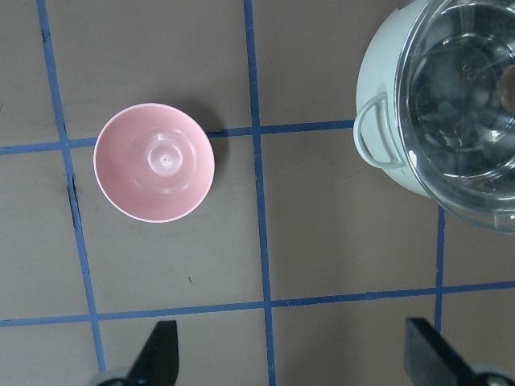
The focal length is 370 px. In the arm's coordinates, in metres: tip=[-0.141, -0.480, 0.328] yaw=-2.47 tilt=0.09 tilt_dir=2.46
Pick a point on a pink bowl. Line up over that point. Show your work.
Pink bowl: at (153, 157)
Going straight down, the gripper lands at: (264, 191)
Error right in the picture: about -0.138 m
Error up in the picture: about 0.046 m
Picture right, in the arm's axes = (cos(yaw), sin(yaw)) = (cos(-2.47), sin(-2.47)) = (-0.783, -0.622)
Picture up, in the arm's axes = (-sin(yaw), cos(yaw)) = (0.622, -0.783)
Move = error right * picture right + error up * picture up = -0.138 * (-0.783, -0.622) + 0.046 * (0.622, -0.783) = (0.137, 0.050) m
Goal = tip + move = (-0.141, -0.480) + (0.137, 0.050) = (-0.004, -0.430) m
Distance to move = sqrt(0.137^2 + 0.050^2) = 0.146 m
Lined up before the move (within 0.02 m)? 0.146 >= 0.02, so no
